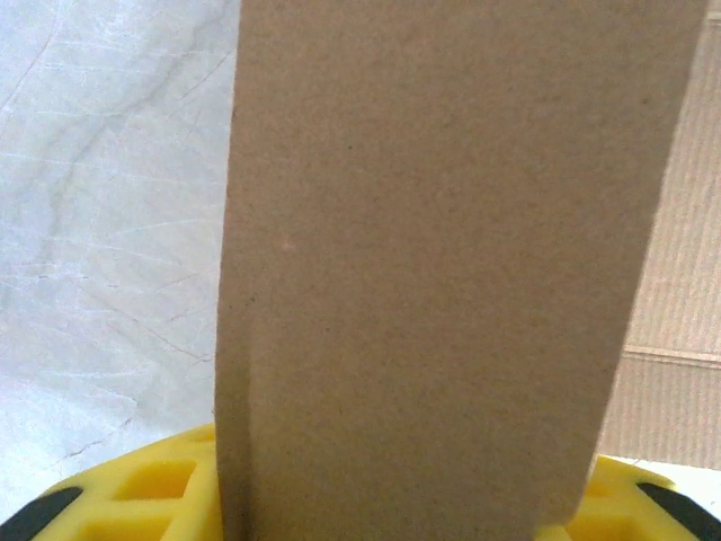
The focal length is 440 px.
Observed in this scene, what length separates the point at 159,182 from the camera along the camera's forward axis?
213 mm

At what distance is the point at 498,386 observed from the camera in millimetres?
51

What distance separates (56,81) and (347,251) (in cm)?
23.1

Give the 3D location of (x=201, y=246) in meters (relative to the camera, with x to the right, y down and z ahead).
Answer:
(-0.075, -0.013, 0.216)

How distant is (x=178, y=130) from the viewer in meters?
0.208

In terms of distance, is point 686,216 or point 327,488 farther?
point 686,216

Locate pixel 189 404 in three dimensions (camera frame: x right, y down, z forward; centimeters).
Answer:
(-8.6, 6.9, 23.2)

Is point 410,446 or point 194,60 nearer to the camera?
point 410,446

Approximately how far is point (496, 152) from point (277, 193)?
2.5 cm

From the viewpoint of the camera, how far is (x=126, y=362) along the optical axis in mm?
232

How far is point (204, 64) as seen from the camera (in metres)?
0.201

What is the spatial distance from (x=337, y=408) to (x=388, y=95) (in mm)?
38

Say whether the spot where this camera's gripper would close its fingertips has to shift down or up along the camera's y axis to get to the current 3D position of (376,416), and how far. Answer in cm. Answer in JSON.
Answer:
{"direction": "up", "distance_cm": 1.7}

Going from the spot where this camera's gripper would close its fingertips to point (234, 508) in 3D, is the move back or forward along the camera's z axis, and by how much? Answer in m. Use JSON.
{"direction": "back", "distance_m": 0.032}

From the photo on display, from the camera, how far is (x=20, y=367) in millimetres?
240

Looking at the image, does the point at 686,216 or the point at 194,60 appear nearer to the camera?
the point at 686,216

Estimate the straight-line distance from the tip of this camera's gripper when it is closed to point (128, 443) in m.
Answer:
0.201

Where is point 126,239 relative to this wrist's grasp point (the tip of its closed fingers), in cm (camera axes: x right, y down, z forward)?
(-11.5, -5.1, 12.7)

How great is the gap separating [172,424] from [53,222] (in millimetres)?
121

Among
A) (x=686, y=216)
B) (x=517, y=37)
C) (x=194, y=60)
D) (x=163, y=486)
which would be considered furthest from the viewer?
(x=194, y=60)

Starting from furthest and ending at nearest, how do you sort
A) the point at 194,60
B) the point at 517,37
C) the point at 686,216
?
1. the point at 194,60
2. the point at 686,216
3. the point at 517,37

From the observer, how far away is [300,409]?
0.057 meters

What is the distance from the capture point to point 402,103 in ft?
0.155

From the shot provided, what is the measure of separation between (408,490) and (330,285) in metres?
0.028

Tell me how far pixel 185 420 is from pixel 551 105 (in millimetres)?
239

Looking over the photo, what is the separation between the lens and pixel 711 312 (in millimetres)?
181

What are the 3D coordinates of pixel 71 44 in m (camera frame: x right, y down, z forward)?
(-0.133, -0.107, 0.207)
